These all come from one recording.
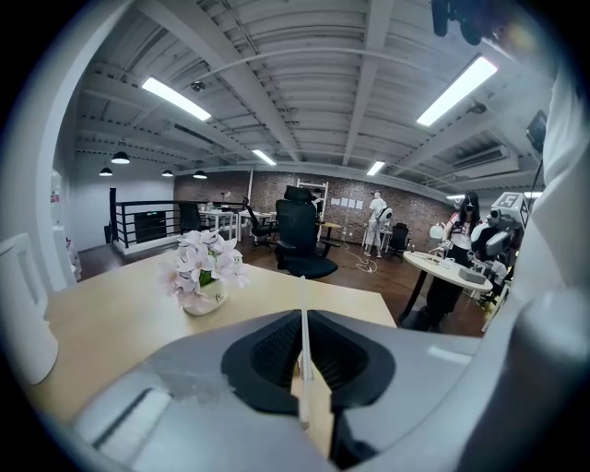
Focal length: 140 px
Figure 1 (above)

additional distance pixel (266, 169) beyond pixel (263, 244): 1.15m.
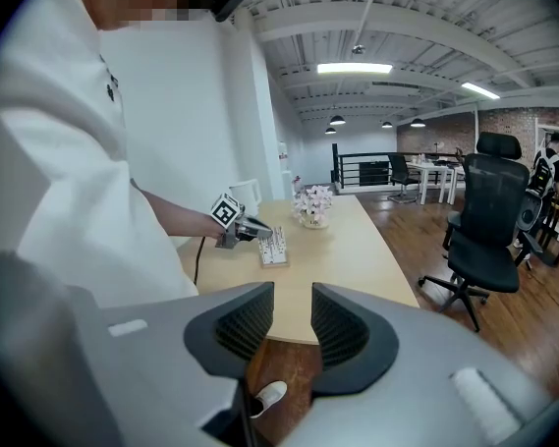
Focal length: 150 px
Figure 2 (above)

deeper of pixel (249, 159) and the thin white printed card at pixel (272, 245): Pixel (249, 159).
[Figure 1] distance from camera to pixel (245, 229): 4.22m.
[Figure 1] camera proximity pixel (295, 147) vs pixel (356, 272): Pixel (356, 272).
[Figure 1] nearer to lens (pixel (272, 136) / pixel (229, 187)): Pixel (272, 136).
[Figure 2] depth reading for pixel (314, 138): 4.73m.
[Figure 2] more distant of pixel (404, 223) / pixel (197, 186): Pixel (404, 223).
